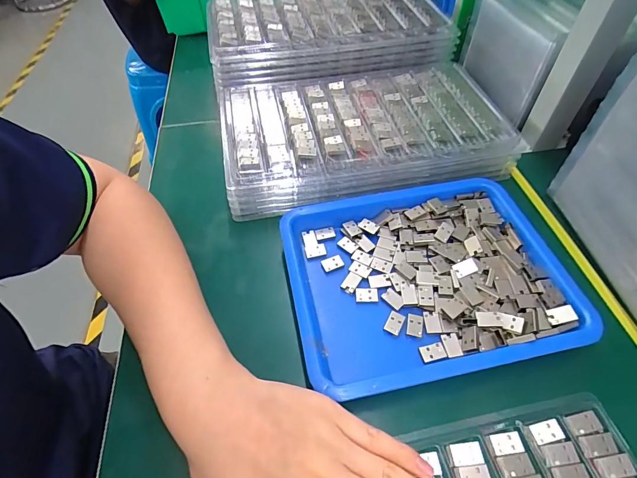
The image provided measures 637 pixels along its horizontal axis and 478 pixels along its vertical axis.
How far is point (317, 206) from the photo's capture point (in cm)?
34.3

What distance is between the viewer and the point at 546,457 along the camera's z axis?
0.750 feet

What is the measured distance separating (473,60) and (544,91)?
0.164m

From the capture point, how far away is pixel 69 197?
0.266 m

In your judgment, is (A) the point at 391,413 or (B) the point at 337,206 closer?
(A) the point at 391,413

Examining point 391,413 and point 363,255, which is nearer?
point 391,413

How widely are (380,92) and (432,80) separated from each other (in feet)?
0.238

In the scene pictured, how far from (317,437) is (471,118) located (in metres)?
0.339

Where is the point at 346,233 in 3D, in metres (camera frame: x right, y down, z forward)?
(0.026, -0.005, 0.340)

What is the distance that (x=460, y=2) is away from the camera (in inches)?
20.34

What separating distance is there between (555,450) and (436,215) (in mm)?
196

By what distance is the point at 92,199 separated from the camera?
282mm

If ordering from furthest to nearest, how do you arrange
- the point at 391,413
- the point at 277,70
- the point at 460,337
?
the point at 277,70
the point at 460,337
the point at 391,413

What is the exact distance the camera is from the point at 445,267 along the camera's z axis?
0.309 metres

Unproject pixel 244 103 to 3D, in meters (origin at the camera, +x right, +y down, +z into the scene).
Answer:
(-0.083, -0.153, 0.412)

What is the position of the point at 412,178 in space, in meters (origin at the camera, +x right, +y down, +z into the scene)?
(0.091, -0.058, 0.354)

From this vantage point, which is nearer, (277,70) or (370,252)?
(370,252)

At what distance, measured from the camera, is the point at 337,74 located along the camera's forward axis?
1.451 feet

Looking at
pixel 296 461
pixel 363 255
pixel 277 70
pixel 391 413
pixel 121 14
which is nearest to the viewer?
pixel 296 461

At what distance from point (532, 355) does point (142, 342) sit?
26.0 centimetres

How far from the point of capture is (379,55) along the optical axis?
1.433 feet

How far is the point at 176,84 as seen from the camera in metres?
0.549

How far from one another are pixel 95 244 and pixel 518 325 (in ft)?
1.055
